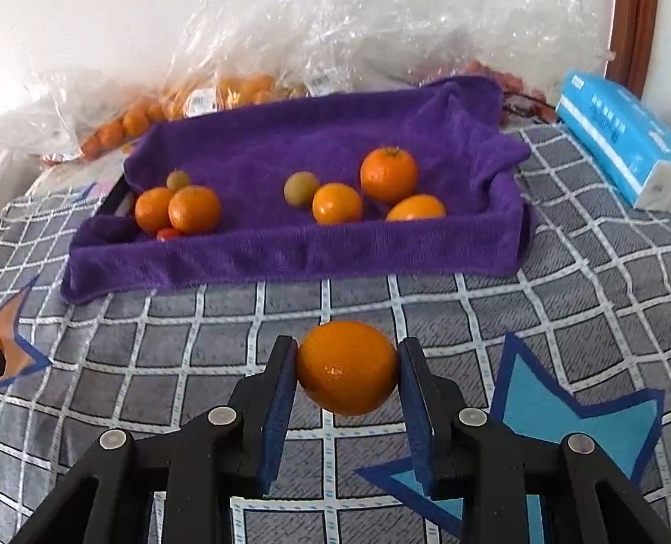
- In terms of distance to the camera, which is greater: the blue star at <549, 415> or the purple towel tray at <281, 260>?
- The purple towel tray
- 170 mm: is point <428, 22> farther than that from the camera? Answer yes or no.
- Yes
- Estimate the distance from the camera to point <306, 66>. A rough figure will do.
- Roughly 363 mm
